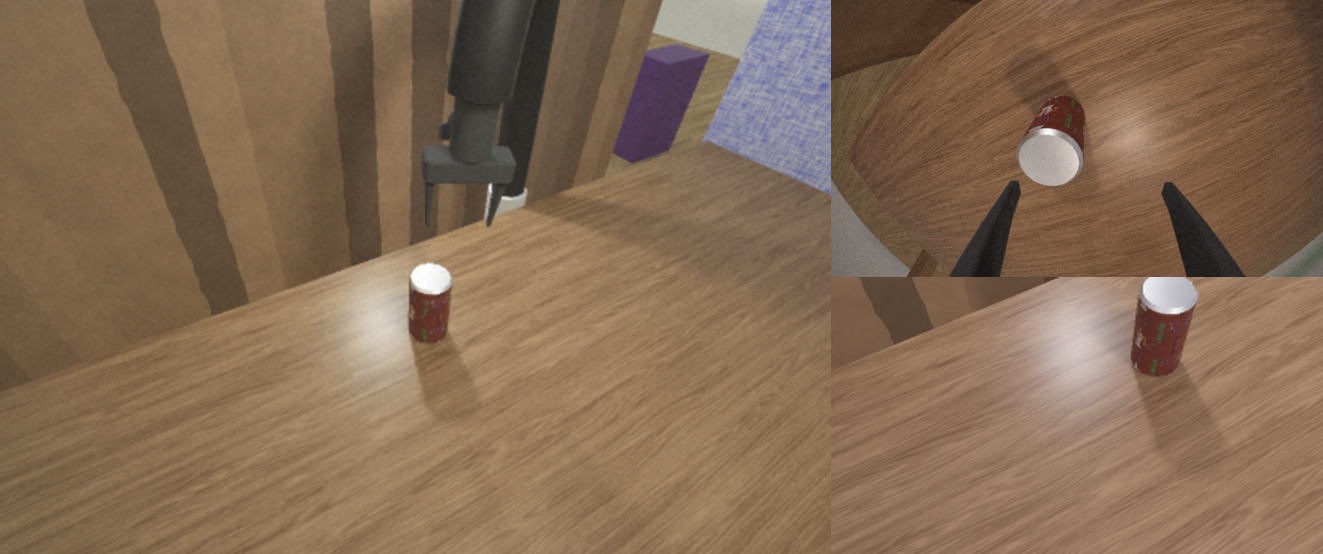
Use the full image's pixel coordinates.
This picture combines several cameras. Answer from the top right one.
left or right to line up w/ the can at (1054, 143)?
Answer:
left
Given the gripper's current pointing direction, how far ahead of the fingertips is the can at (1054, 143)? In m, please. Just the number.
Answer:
0.073
